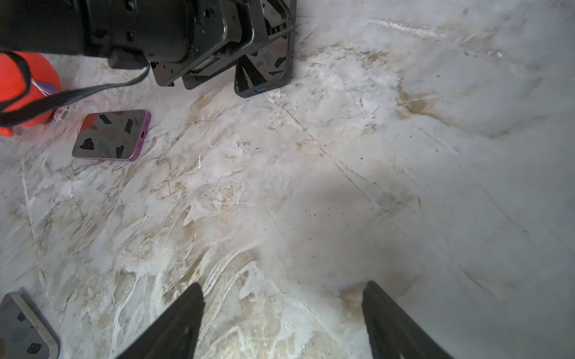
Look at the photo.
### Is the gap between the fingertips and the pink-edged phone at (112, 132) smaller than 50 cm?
Yes

